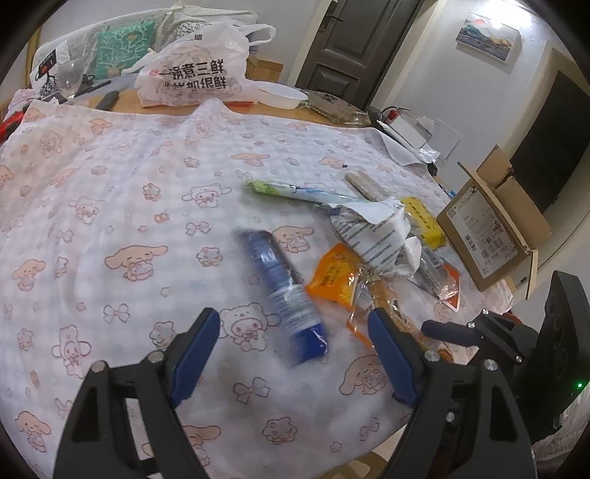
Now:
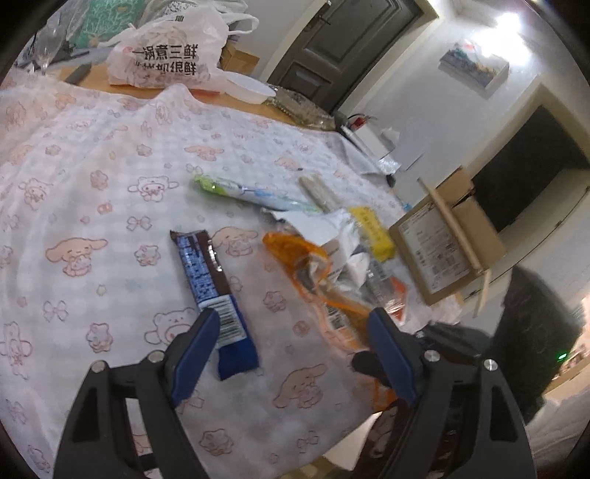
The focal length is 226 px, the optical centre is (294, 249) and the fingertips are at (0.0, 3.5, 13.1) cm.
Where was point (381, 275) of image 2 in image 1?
[434, 261]
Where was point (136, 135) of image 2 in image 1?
[182, 149]
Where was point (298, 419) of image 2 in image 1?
[363, 406]
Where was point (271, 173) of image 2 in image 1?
[318, 172]
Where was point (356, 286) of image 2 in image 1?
[412, 270]
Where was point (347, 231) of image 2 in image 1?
[399, 215]
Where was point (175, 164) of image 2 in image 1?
[225, 171]
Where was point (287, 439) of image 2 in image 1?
[351, 426]
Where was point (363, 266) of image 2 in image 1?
[418, 250]
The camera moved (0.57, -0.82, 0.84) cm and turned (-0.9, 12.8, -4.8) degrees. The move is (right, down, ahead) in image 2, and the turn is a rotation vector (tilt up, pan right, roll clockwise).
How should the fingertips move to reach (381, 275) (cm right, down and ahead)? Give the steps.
Same point in image 1: (434, 261)
Lens distortion: too large to triangulate
Estimated depth ≈ 26.0 cm
Right of the camera ≈ 10.6 cm
Down from the camera ≈ 3.1 cm
Offset = (right, down, depth) − fingertips = (10.6, 3.1, 26.0) − (0.0, 3.5, 13.1) = (10.6, -0.4, 12.9) cm
Between the fingers? no
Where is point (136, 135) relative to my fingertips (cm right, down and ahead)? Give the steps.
Same point in image 1: (182, 149)
Lens distortion: too large to triangulate
Estimated depth ≈ 17.6 cm
Right of the camera ≈ -16.9 cm
Down from the camera ≈ -12.3 cm
Offset = (right, down, depth) − fingertips = (-16.9, -12.3, 17.6) − (0.0, 3.5, 13.1) = (-16.9, -15.8, 4.5) cm
Between the fingers? no
